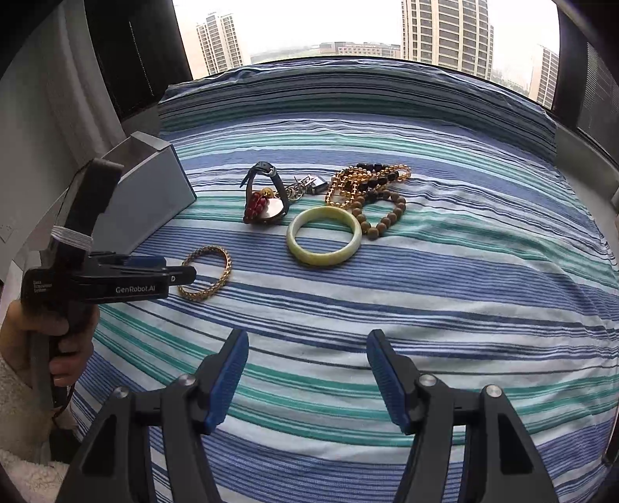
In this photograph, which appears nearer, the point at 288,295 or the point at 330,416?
the point at 330,416

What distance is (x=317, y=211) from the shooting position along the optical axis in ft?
0.871

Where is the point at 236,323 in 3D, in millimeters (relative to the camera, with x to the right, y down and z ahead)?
(-65, 63, 199)

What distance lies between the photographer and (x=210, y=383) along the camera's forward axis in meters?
0.072

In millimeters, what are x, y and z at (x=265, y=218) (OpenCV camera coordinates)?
(-50, -37, 268)

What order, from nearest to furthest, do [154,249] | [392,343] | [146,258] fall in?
1. [392,343]
2. [146,258]
3. [154,249]

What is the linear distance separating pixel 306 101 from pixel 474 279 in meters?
0.525

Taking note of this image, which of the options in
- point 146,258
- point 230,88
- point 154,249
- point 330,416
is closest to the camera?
point 330,416

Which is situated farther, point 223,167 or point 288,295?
point 223,167

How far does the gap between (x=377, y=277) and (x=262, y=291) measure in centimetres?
10.6

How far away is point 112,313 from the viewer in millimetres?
216

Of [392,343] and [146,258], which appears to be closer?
[392,343]

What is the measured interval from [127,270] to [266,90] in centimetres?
55.4

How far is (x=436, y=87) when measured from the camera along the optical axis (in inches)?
15.60

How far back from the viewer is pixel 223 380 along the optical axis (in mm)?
77

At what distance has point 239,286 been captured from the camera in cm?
22.3

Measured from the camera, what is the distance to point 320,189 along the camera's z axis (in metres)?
0.301

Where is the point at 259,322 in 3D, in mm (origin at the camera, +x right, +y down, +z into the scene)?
(-44, 60, 198)

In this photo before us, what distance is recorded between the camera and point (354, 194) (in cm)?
27.6

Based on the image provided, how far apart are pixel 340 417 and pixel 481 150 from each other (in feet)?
1.658

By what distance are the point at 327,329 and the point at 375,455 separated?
0.360 ft

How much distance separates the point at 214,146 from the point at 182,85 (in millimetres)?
395

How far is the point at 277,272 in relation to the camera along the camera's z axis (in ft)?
0.749
